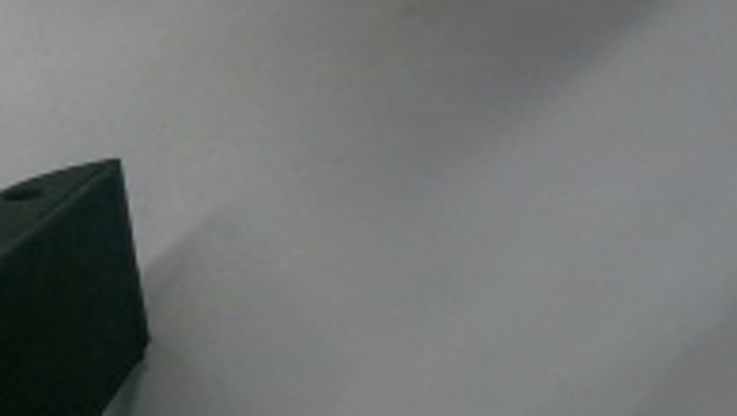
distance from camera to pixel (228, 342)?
approximately 10.0 cm
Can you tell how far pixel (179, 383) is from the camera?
approximately 9.9 cm
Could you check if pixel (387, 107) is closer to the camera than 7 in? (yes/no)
yes
